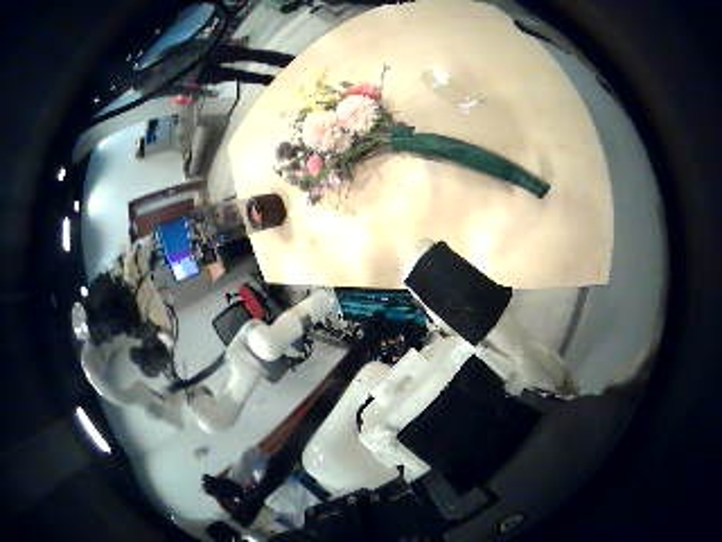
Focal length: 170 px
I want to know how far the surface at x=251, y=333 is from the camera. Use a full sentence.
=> The camera sees the surface at x=251, y=333 at a depth of 44 cm.
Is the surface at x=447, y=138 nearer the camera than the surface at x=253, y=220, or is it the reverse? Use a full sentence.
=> Of the surface at x=253, y=220 and the surface at x=447, y=138, the one nearer the lens is the surface at x=447, y=138.
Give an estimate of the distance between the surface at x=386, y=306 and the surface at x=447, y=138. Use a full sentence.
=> The distance of the surface at x=386, y=306 from the surface at x=447, y=138 is about 44 cm.
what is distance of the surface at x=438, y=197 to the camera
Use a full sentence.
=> The distance between the lens and the surface at x=438, y=197 is 28 cm.
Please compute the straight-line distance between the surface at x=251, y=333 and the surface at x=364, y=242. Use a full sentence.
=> The distance from the surface at x=251, y=333 to the surface at x=364, y=242 is 41 cm.
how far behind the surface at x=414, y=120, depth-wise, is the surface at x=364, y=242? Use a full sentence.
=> The front-to-back separation from the surface at x=414, y=120 back to the surface at x=364, y=242 is 17 cm.
